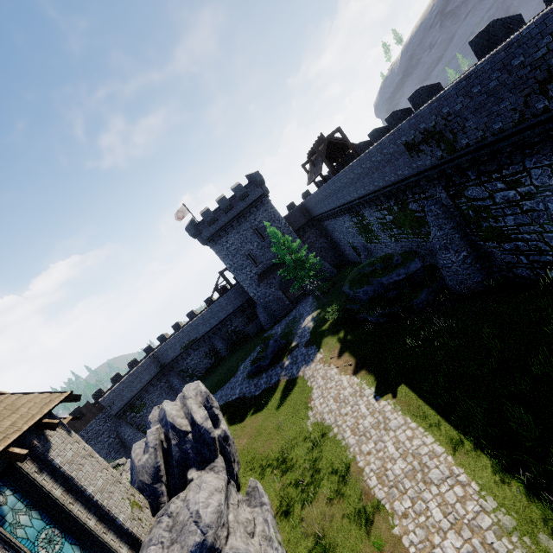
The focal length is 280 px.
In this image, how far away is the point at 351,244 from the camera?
34.6m

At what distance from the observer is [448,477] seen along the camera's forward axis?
930 centimetres

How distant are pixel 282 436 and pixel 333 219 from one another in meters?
24.9

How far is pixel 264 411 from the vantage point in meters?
20.0

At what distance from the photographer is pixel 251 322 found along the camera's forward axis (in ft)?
128

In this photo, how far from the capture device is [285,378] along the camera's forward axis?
22.5 m

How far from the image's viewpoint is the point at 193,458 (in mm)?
12602

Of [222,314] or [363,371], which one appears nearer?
[363,371]

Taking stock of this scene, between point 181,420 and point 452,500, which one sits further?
point 181,420

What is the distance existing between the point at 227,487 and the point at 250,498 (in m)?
1.93

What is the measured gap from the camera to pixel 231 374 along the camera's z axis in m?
31.0

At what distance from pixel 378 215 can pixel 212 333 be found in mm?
28742

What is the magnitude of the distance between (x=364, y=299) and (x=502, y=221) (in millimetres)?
10343

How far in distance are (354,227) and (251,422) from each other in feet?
69.4

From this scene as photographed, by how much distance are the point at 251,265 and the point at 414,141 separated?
25809 mm

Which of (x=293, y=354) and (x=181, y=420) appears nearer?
(x=181, y=420)

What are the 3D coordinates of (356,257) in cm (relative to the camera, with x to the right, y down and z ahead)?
(1053, -245, 3644)

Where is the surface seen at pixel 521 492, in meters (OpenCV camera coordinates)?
(6.96, 6.13, 7.86)

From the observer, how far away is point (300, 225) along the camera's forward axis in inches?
1548

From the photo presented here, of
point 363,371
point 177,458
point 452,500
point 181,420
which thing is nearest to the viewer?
point 452,500

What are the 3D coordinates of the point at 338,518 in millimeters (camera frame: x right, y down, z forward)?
(2308, 9021, 10328)

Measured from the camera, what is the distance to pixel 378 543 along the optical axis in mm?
8742

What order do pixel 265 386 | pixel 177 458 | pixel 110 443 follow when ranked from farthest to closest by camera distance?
pixel 110 443, pixel 265 386, pixel 177 458
